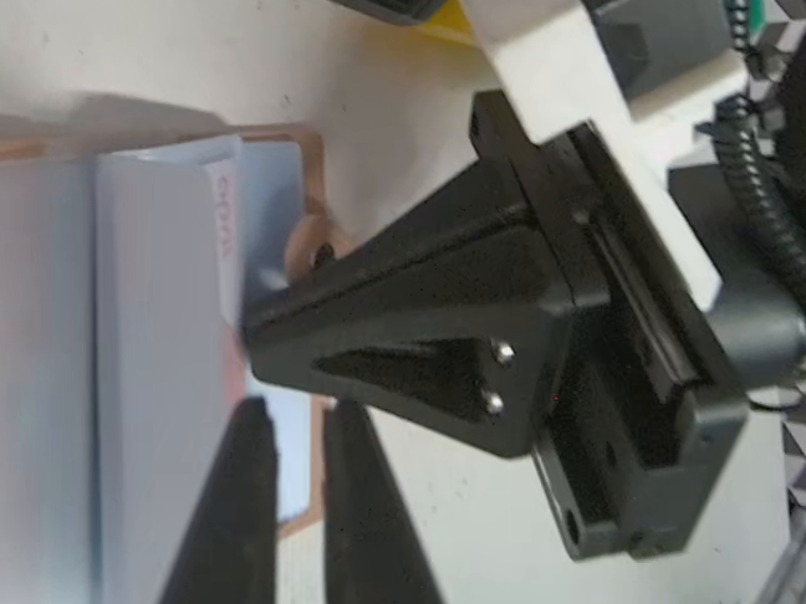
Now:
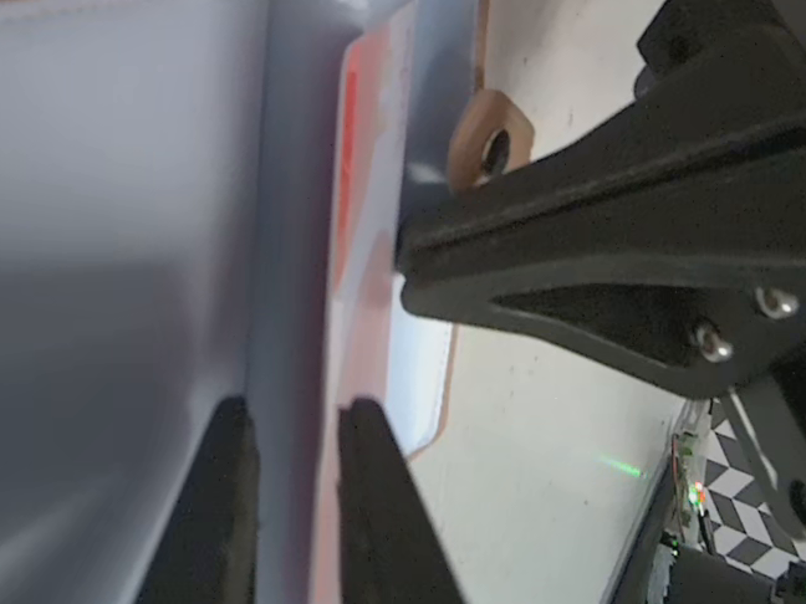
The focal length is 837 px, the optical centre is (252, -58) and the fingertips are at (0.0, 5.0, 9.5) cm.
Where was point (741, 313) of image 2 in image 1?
[491, 367]
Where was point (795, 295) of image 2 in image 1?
[505, 341]
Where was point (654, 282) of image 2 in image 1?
[410, 339]
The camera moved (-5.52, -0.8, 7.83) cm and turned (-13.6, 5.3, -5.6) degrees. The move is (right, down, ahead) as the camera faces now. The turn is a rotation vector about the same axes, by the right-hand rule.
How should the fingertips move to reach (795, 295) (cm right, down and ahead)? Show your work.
In image 1: (505, 341)
Lens distortion: small
Without the rotation = (505, 341) rotated by (13.6, -5.3, 5.6) degrees = (379, 129)
Parallax in x = 379 - 795 = -416 px
Pixels from centre = 379 - 252 = 127 px
Depth = (focal length · move right - pixels from centre · move ahead) / parallax = (837 · (-5.52) - 127 · 7.83) / (-416) = (-4620.24 - 994.41) / (-416) = -5614.65 / (-416) = 13.5 cm
Right of the camera ≈ 8.7 cm
Down from the camera ≈ 5.3 cm
From the fingertips = (right, down, depth) - fingertips = (8.7, 5.3, 13.5) - (0.0, 5.0, 9.5) = (8.7, 0.3, 4.0) cm
Between the fingers? no
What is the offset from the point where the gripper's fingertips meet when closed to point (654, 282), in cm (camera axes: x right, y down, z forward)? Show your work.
In image 1: (410, 339)
Lens distortion: small
Without the rotation = (410, 339) rotated by (13.6, -5.3, 5.6) degrees = (295, 122)
Parallax in x = 295 - 654 = -359 px
Pixels from centre = 295 - 252 = 43 px
Depth = (focal length · move right - pixels from centre · move ahead) / parallax = (837 · (-5.52) - 43 · 7.83) / (-359) = (-4620.24 - 336.69) / (-359) = -4956.93 / (-359) = 13.8 cm
Right of the camera ≈ 6.6 cm
Down from the camera ≈ 5.2 cm
From the fingertips = (right, down, depth) - fingertips = (6.6, 5.2, 13.8) - (0.0, 5.0, 9.5) = (6.6, 0.2, 4.3) cm
Between the fingers? no
